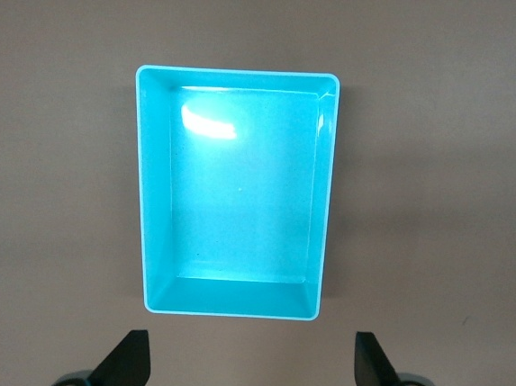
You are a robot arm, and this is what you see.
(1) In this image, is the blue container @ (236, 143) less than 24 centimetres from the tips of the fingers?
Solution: No
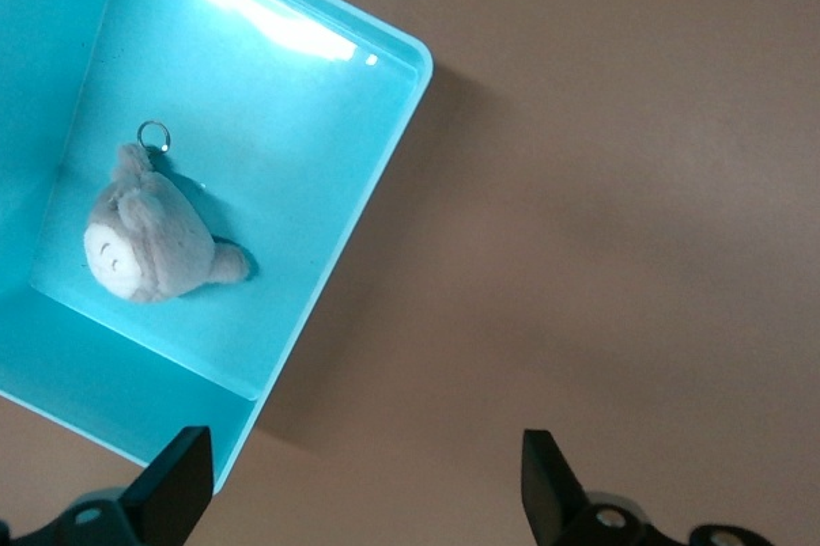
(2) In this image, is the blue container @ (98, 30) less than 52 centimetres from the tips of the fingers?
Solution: Yes
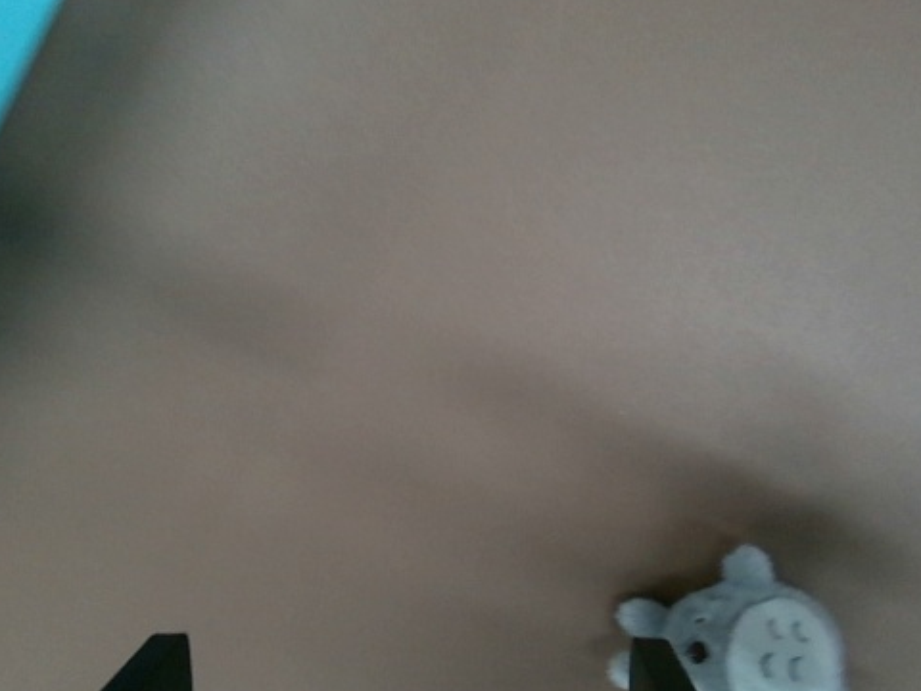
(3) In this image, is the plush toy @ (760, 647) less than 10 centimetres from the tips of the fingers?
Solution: No
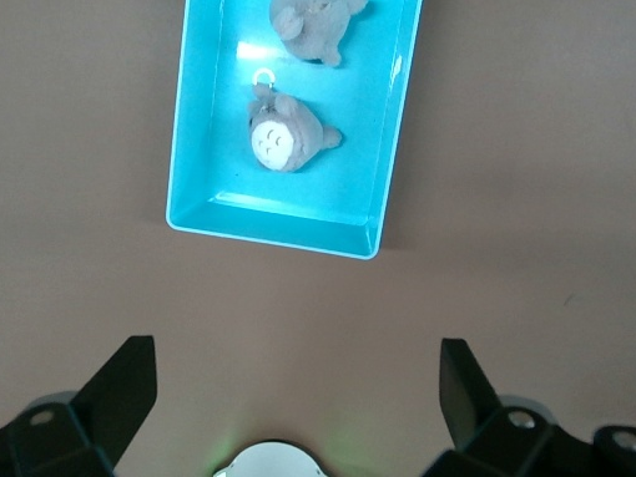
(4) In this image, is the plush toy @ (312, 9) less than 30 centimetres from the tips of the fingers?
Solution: No
